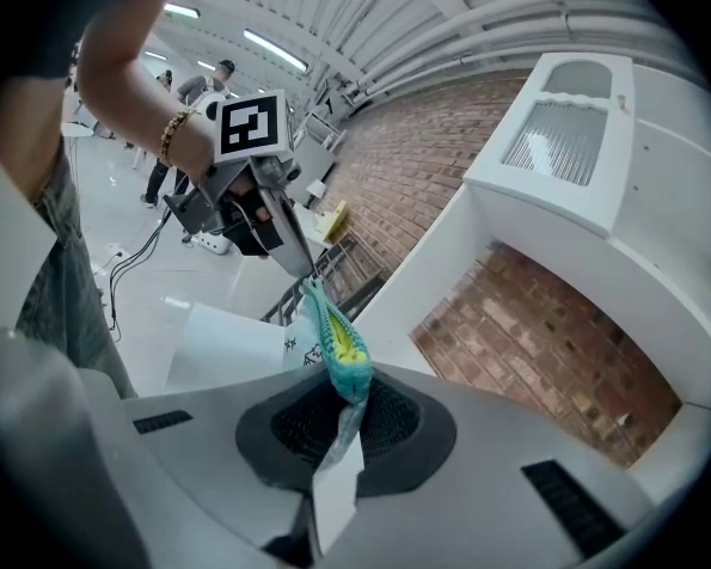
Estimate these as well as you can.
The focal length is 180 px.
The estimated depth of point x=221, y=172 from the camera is one hundred thirteen millimetres.
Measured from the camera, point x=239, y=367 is two hundred sixty-four millimetres away.
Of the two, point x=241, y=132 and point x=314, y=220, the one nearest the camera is point x=241, y=132.
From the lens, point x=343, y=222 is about one thousand three hundred seventy-two millimetres away.
